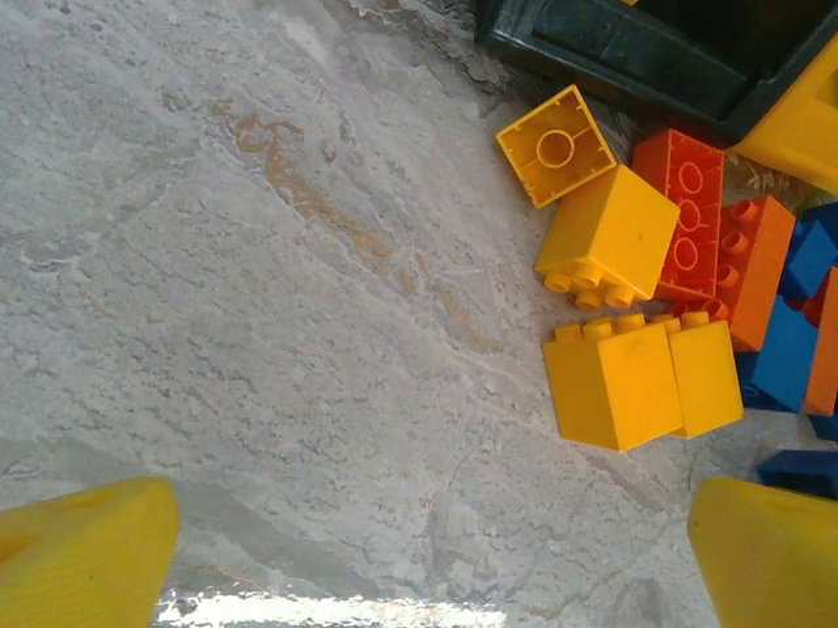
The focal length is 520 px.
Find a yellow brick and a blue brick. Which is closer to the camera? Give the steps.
Yellow brick: at (604, 251), depth ~ 17.4 cm
Blue brick: at (775, 372), depth ~ 20.5 cm
Comparison: 17.4 < 20.5
Closer: yellow brick
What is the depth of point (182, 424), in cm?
14.8
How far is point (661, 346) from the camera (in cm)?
18.1
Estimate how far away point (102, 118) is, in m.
0.14
